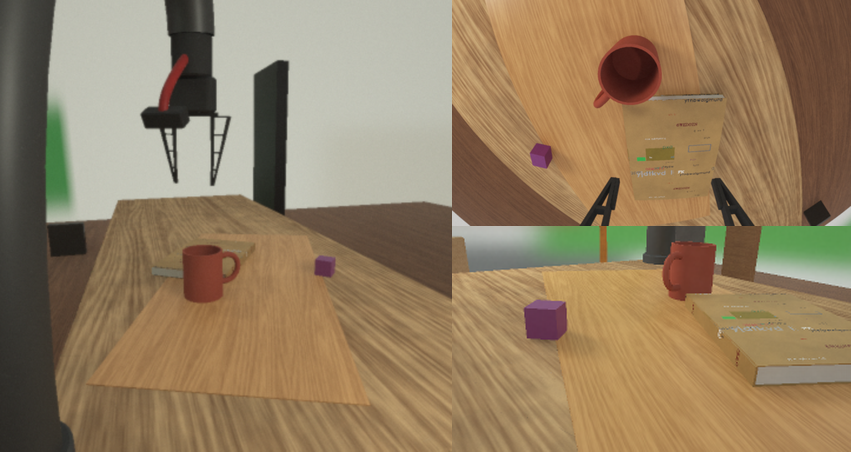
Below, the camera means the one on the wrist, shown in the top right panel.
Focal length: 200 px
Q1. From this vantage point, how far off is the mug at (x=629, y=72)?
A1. I'd say 27.9 centimetres.

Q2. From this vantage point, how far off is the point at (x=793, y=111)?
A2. I'd say 32.2 centimetres.

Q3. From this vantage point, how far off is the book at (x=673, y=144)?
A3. I'd say 32.4 centimetres.

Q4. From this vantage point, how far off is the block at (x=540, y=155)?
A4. I'd say 31.8 centimetres.

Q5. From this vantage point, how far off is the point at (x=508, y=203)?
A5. I'd say 168.0 centimetres.

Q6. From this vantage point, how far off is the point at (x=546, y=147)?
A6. I'd say 33.9 centimetres.

